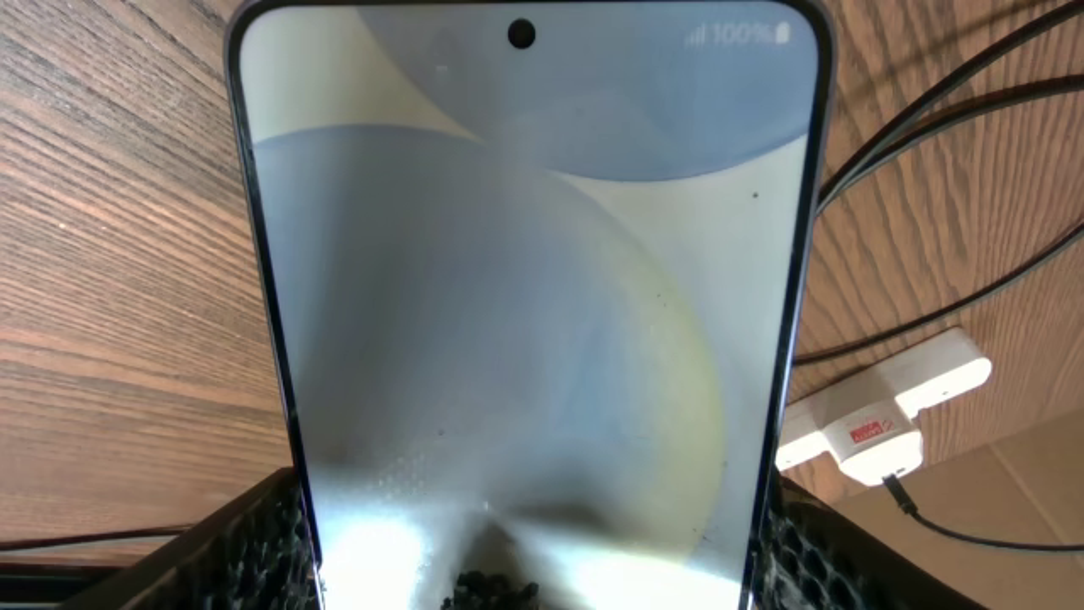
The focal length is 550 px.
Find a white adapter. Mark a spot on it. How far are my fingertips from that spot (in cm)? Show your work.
Where the fingertips would meet: at (538, 501), depth ≈ 9.5 cm
White adapter: at (849, 421), depth ≈ 34.0 cm
Ahead = object depth - fingertip depth = 34.0 - 9.5 = 24.5 cm
Right of the fingertips ≈ 19.1 cm
Down from the fingertips ≈ 3.8 cm
Straight-line distance = √(ahead² + right² + down²) = √(24.5² + 19.1² + 3.8²) = 31.3 cm
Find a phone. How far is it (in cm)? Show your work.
Pixel: (532, 163)
Opposite edges: (266, 305), (798, 305)
Size in the image = 798 - 266 = 532 px
Physical size ≈ 7.5 cm
Distance from the camera = focal length × physical size / size in the image = 550 × 7.5 / 532 = 7.8 cm
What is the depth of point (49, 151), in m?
0.132
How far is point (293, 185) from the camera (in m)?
0.073
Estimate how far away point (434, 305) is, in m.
0.077
